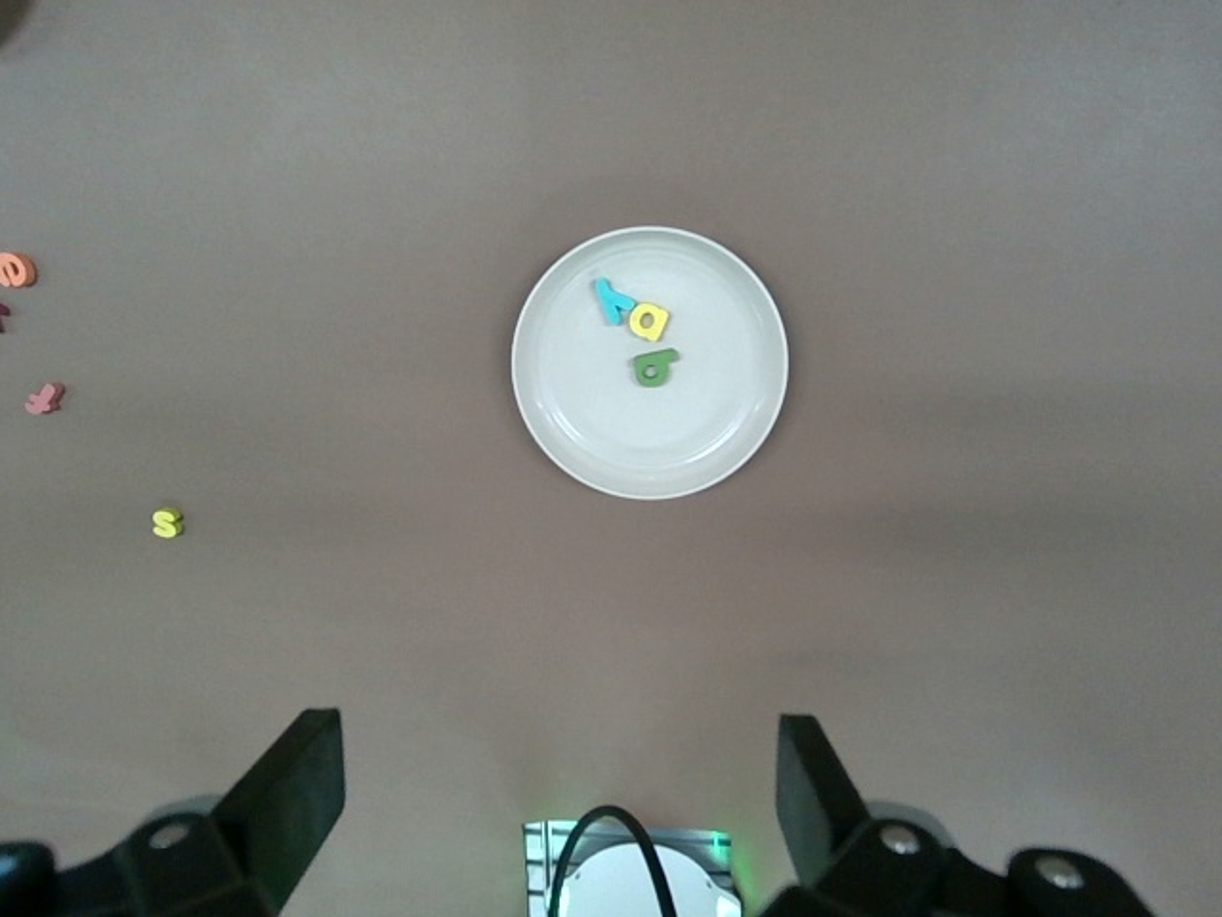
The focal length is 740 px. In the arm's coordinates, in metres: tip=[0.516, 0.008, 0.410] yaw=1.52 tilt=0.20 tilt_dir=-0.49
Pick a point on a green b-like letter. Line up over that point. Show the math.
Green b-like letter: at (652, 367)
Going straight down, the gripper lands at: (642, 382)
Error right in the picture ≈ 0.007 m
Error up in the picture ≈ 0.010 m
Picture right, in the arm's axes = (cos(yaw), sin(yaw)) = (cos(1.52), sin(1.52)) = (0.051, 0.999)
Picture up, in the arm's axes = (-sin(yaw), cos(yaw)) = (-0.999, 0.051)
Move = error right × picture right + error up × picture up = 0.007 × (0.051, 0.999) + 0.010 × (-0.999, 0.051) = (-0.010, 0.008) m
Target = tip + move = (0.516, 0.008) + (-0.010, 0.008) = (0.506, 0.016) m
Length of the move = √((-0.010)² + 0.008²) = 0.013 m
Lined up before moving (within 0.02 m)? 0.013 < 0.02, so yes
